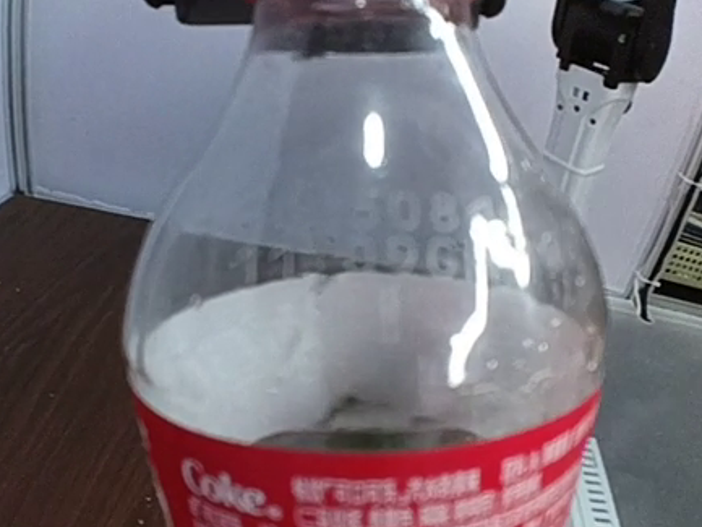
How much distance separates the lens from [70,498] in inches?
14.20

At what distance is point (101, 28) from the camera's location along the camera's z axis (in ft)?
2.224

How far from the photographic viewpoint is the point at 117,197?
80.1 cm

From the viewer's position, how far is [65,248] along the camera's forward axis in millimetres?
655

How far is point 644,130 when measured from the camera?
2.182ft

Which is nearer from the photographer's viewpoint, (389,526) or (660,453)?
(389,526)

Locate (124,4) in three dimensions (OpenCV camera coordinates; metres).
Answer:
(-0.317, -0.362, 0.659)

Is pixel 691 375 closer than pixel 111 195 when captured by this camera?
Yes

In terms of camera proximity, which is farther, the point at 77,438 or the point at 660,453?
the point at 660,453

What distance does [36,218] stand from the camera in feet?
2.311

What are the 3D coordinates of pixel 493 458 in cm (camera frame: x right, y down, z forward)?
(1.3, 1.8, 4.8)

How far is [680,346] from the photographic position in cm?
69.9

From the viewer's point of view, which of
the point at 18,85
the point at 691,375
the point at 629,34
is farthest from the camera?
the point at 18,85

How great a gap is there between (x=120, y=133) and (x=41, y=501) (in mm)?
559

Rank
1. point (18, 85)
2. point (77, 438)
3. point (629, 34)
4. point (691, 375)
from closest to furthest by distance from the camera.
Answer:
point (629, 34), point (77, 438), point (691, 375), point (18, 85)

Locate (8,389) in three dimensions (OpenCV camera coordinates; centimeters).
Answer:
(-32.3, 11.7, 43.6)

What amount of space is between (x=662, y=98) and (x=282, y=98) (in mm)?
758

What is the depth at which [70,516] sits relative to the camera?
1.142 ft

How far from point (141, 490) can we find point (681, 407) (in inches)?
23.98

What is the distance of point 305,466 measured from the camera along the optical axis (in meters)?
0.044

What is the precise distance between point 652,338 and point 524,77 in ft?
1.357

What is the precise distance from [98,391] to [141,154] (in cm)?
41.6

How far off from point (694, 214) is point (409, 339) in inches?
47.20
